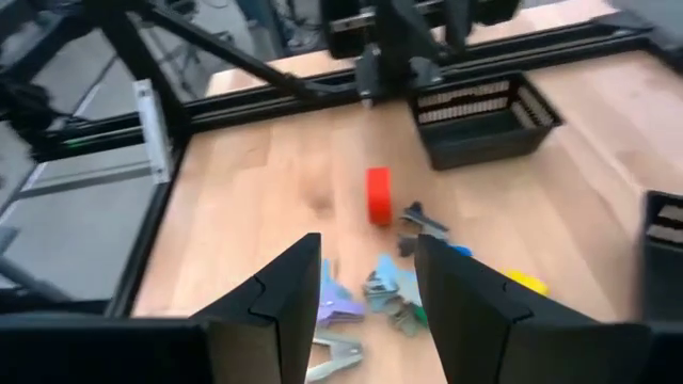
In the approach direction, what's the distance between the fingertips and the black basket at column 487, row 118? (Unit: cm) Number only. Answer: 38.0
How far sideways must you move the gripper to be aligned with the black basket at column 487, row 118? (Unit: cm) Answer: right by 18.9
